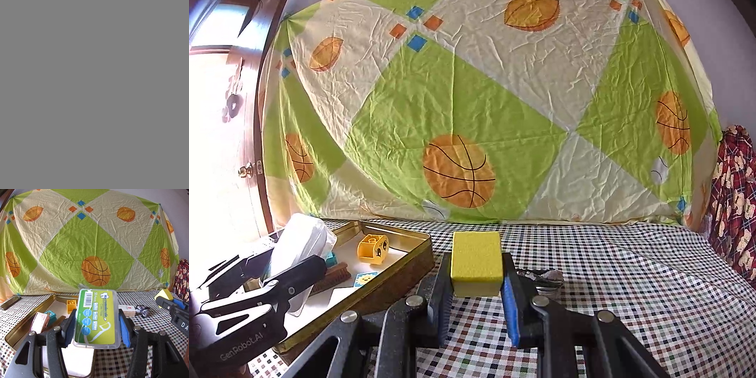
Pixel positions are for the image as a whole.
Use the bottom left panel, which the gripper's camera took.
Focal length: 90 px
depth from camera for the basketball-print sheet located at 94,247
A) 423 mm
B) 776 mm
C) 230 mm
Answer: A
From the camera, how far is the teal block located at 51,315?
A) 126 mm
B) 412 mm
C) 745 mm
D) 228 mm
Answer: D
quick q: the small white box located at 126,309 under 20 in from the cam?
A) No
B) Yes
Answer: B
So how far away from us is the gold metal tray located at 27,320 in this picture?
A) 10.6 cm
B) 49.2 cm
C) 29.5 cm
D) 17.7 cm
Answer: D
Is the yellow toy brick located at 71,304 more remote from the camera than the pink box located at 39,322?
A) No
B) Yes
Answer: B
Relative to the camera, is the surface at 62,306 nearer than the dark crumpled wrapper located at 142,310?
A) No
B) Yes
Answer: A
